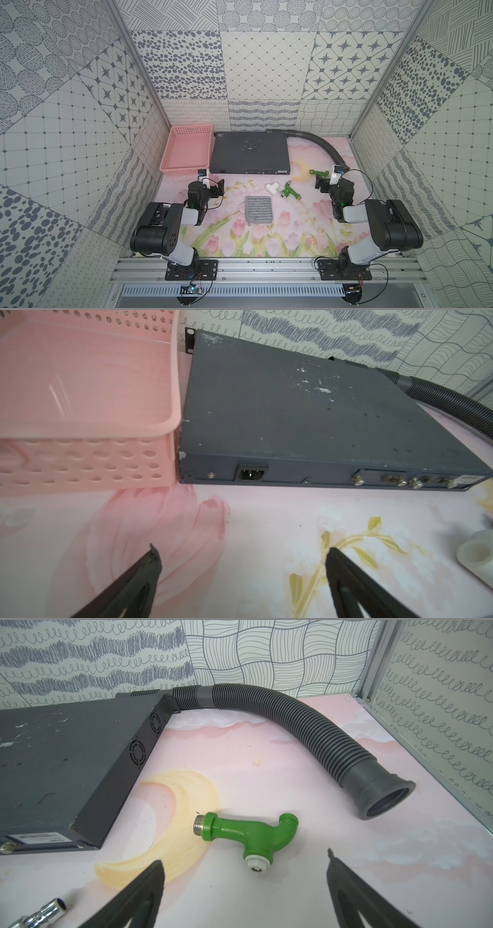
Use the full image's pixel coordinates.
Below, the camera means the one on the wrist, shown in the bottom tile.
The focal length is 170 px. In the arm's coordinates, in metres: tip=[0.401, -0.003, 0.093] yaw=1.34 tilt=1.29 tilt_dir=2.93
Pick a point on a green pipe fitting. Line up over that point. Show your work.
Green pipe fitting: pixel (248, 833)
Spot straight below the gripper: (252, 906)
Offset right in the picture: about -0.001 m
Offset up in the picture: about 0.050 m
Picture right, in the arm's axes = (cos(yaw), sin(yaw)) = (cos(1.34), sin(1.34)) = (0.229, 0.973)
Picture up, in the arm's axes = (-sin(yaw), cos(yaw)) = (-0.973, 0.229)
Move = offset right * picture right + offset up * picture up = -0.001 * (0.229, 0.973) + 0.050 * (-0.973, 0.229) = (-0.049, 0.010) m
New position = tip + move = (0.401, -0.003) + (-0.049, 0.010) = (0.352, 0.007) m
Distance to move = sqrt((-0.049)^2 + 0.010^2) = 0.050 m
Lined up before the move (within 0.02 m)? 0.050 >= 0.02, so no
